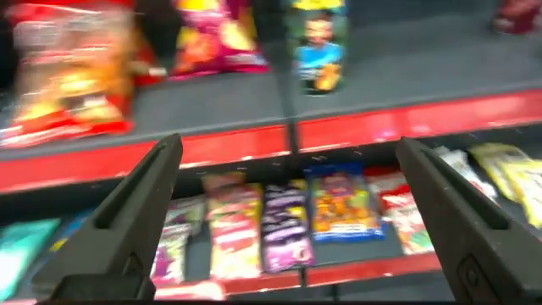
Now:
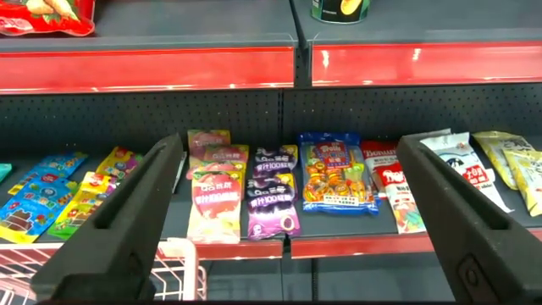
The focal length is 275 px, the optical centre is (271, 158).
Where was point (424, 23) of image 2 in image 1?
[388, 91]
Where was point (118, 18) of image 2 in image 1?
[145, 109]
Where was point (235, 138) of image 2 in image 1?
[248, 177]
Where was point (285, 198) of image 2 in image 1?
[298, 230]
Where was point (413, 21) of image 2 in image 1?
[379, 90]
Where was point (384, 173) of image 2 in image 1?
[387, 197]
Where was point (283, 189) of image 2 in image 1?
[295, 222]
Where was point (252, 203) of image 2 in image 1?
[268, 238]
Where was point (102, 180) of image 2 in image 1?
hidden
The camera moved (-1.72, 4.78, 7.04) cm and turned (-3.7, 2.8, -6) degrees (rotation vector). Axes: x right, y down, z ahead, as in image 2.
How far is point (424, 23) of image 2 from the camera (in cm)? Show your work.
Same point in image 1: (388, 91)
Lens distortion: small
Corrected for the turn = (388, 91) rotated by (3.7, -2.8, 6) degrees = (381, 85)
Parallax in y = 85 - 23 = 62 px
Pixels from centre = 85 - 158 = -73 px
Depth = (focal length * move down - pixels from centre * move ahead) / parallax = (275 * 4.78 - (-73) * 7.04) / 62 = (1314.5 - (-513.92)) / 62 = 1828.42 / 62 = 29.5 cm
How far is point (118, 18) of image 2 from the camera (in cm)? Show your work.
Same point in image 1: (145, 109)
Lens distortion: small
Corrected for the turn = (145, 109) rotated by (3.7, -2.8, 6) degrees = (133, 75)
Parallax in y = 75 - 18 = 57 px
Pixels from centre = 75 - 158 = -83 px
Depth = (focal length * move down - pixels from centre * move ahead) / parallax = (275 * 4.78 - (-83) * 7.04) / 57 = (1314.5 - (-584.32)) / 57 = 1898.82 / 57 = 33.3 cm
